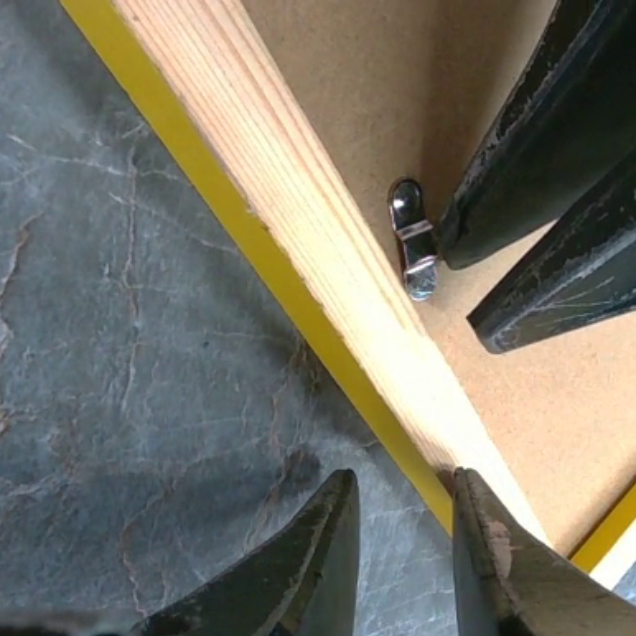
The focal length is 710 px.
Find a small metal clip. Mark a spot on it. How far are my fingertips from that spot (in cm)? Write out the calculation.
Where the fingertips would meet: pixel (402, 486), depth ≈ 14.9 cm
Small metal clip: pixel (412, 229), depth ≈ 13.3 cm
Forward = object depth - fingertip depth = 13.3 - 14.9 = -1.6 cm
Right of the fingertips ≈ 0.2 cm
Down from the fingertips ≈ -5.0 cm
Total distance = sqrt(forward^2 + right^2 + down^2) = sqrt((-1.6)^2 + 0.2^2 + (-5.0)^2) = 5.3 cm
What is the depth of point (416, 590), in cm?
18.3
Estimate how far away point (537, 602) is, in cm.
8.0
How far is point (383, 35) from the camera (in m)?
0.120
